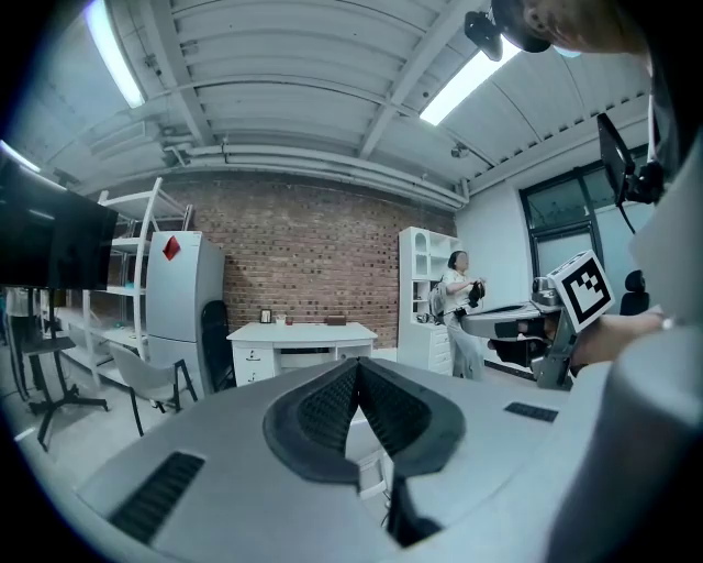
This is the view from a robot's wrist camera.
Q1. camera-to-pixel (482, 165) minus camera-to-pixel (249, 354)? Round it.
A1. About 0.6 metres.

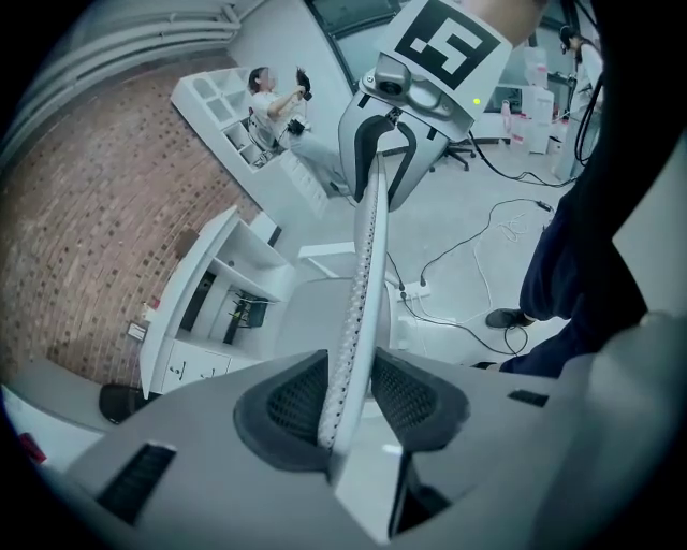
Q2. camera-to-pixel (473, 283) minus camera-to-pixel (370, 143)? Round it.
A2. About 0.6 metres.

